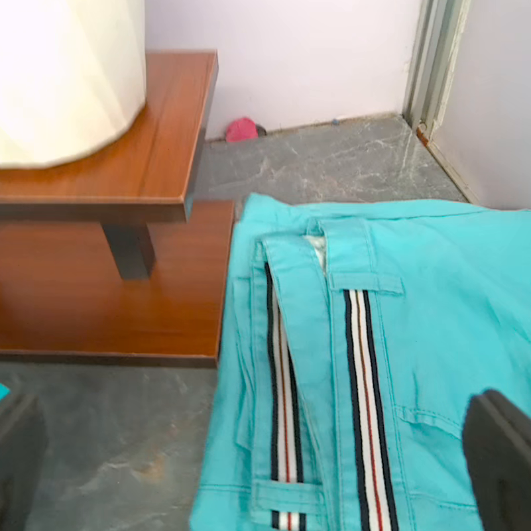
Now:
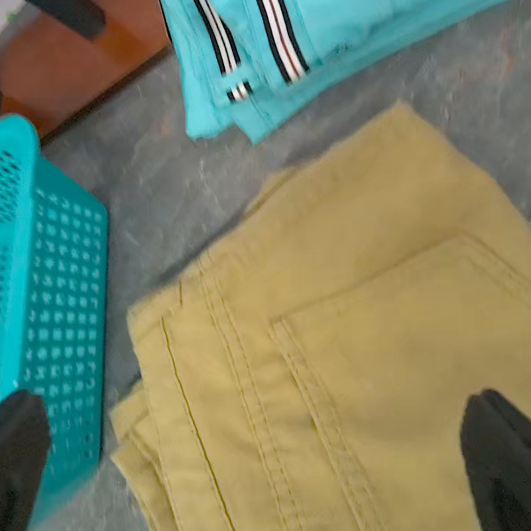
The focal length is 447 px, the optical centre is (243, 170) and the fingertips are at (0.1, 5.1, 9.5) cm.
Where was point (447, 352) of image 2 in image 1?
out of view
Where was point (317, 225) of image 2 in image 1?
out of view
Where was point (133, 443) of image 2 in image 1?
out of view
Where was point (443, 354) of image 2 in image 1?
out of view
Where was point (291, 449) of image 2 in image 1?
out of view
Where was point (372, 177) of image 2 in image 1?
out of view
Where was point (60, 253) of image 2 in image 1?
out of view
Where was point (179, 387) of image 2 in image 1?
out of view
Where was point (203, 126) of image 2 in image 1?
[215, 530]
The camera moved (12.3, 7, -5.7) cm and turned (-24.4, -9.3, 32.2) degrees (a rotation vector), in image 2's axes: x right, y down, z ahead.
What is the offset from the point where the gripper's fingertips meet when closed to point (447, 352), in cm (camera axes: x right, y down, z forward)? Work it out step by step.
In image 1: out of view, so can't triangulate
Estimated depth ≈ 21.1 cm
Right of the camera ≈ 9.6 cm
Down from the camera ≈ 8.0 cm
From the fingertips = (right, down, depth) − fingertips = (9.6, 8.0, 21.1) − (0.1, 5.1, 9.5) = (9.5, 2.9, 11.6) cm
Between the fingers? no
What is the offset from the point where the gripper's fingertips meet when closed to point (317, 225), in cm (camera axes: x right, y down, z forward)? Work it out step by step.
In image 1: out of view, so can't triangulate
Estimated depth ≈ 24.3 cm
Right of the camera ≈ 4.0 cm
Down from the camera ≈ 2.8 cm
From the fingertips = (right, down, depth) − fingertips = (4.0, 2.8, 24.3) − (0.1, 5.1, 9.5) = (3.9, -2.3, 14.8) cm
Between the fingers? no
